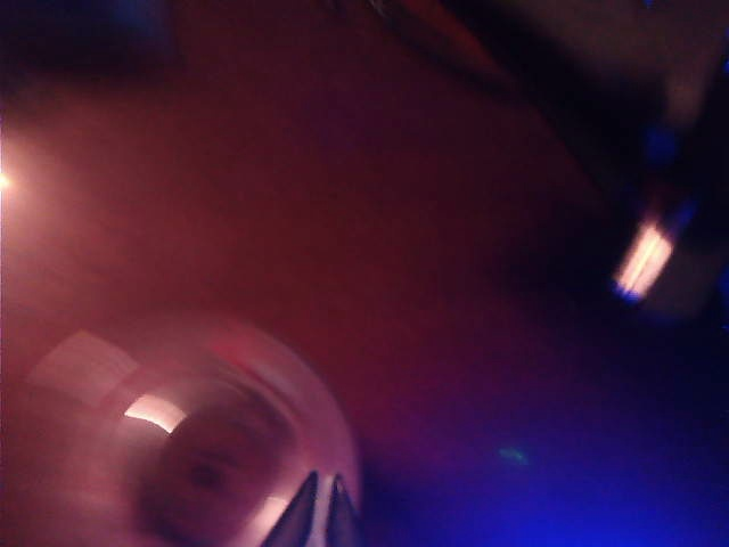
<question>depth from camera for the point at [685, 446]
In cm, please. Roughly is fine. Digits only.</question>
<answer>28</answer>
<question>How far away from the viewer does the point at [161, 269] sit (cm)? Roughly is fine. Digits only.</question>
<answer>23</answer>
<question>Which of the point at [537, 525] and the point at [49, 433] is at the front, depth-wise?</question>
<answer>point at [49, 433]</answer>
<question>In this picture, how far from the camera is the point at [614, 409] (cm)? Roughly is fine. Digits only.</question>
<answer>27</answer>
